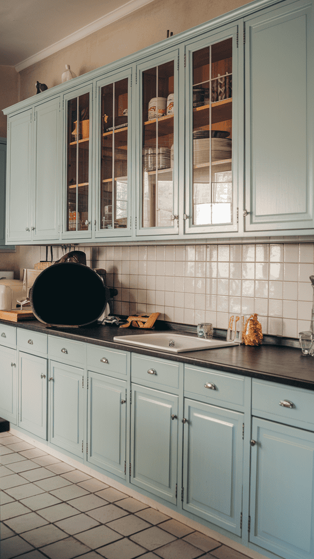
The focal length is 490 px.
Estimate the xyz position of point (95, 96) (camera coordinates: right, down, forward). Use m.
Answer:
(-0.43, -1.26, 3.37)

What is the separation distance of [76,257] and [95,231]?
0.29 metres

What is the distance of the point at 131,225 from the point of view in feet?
10.1

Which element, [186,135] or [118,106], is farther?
[118,106]

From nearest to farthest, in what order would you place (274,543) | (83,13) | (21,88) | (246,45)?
(274,543), (246,45), (83,13), (21,88)

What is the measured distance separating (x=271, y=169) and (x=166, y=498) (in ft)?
5.57

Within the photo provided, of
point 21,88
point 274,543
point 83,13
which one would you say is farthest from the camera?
point 21,88

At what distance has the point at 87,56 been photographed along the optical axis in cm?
411

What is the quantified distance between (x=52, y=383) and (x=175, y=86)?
2.03m

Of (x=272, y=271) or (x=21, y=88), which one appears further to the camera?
(x=21, y=88)

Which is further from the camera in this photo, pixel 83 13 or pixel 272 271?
pixel 83 13

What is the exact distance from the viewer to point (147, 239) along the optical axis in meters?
2.96

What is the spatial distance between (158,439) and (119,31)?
3050 mm

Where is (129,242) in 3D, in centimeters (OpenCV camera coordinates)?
(-18, -25, 324)

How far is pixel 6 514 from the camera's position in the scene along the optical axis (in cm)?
249

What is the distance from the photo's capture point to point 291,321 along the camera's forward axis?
8.50 feet

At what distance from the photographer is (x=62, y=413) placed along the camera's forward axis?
10.4ft

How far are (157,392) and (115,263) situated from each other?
1459 millimetres

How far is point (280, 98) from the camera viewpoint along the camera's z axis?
2271mm

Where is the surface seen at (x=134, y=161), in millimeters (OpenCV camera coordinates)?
(-138, -733, 3040)

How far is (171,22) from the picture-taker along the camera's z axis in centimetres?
335

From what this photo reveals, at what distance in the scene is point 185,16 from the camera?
3253 mm

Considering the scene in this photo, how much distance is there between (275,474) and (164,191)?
5.29 ft
